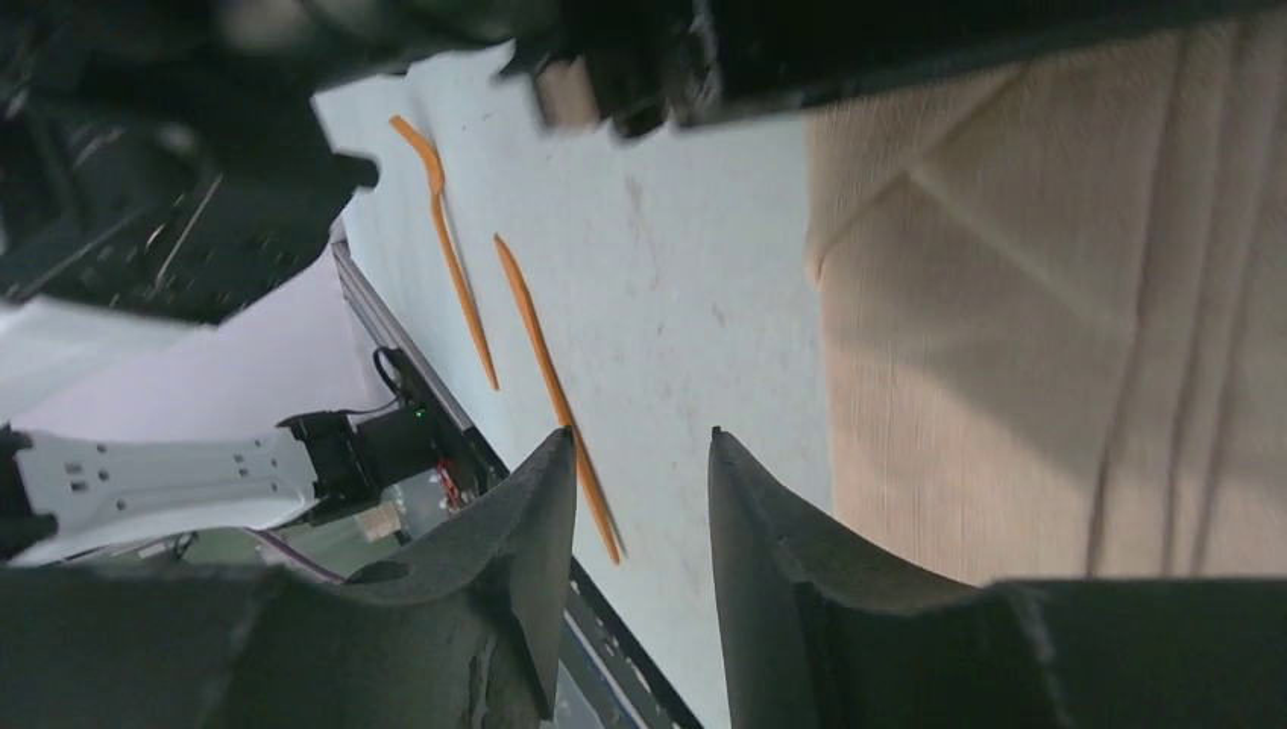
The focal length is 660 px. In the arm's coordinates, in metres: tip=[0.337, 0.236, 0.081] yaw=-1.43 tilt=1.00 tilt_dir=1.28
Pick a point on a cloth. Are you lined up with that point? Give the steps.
Cloth: at (1047, 224)
Spot straight below the gripper: (831, 357)
Error right in the image ~ 0.044 m
Error up in the image ~ 0.049 m
Image right, in the arm's axes = (cos(yaw), sin(yaw)) = (cos(-1.43), sin(-1.43)) = (0.140, -0.990)
Image up, in the arm's axes = (-sin(yaw), cos(yaw)) = (0.990, 0.140)
Move = error right * image right + error up * image up = 0.044 * (0.140, -0.990) + 0.049 * (0.990, 0.140) = (0.055, -0.037) m
Goal = tip + move = (0.337, 0.236) + (0.055, -0.037) = (0.392, 0.199) m
Length of the move = sqrt(0.055**2 + (-0.037)**2) = 0.066 m
Lined up (within 0.02 m)? 0.066 >= 0.02, so no
